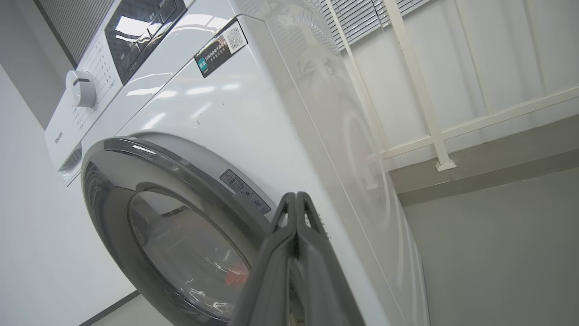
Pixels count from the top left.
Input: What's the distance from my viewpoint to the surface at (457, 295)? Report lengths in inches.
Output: 23.6 inches, roughly.
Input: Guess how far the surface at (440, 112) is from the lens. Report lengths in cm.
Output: Close to 104.0 centimetres.
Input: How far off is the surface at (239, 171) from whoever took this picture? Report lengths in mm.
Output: Somewhere near 253 millimetres.
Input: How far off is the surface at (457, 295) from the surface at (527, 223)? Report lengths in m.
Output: Roughly 0.350 metres in a straight line.
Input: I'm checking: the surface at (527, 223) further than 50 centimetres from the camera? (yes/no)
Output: Yes.
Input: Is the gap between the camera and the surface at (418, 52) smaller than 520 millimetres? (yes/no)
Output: No.
